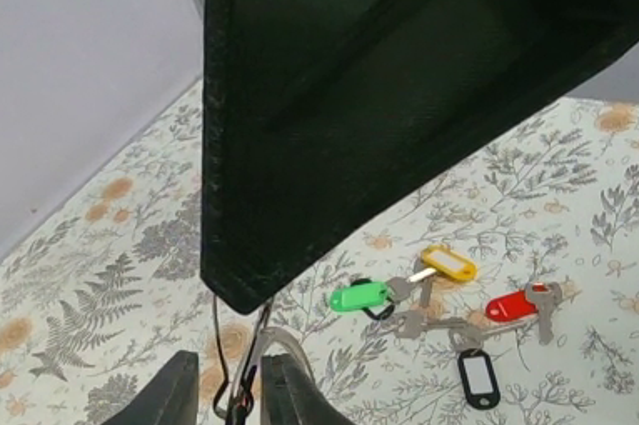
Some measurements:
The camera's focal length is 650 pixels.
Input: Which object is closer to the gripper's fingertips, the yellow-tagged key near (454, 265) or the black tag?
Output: The black tag.
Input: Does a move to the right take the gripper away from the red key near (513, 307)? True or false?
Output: False.
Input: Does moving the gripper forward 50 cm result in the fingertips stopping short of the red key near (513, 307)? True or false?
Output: False.
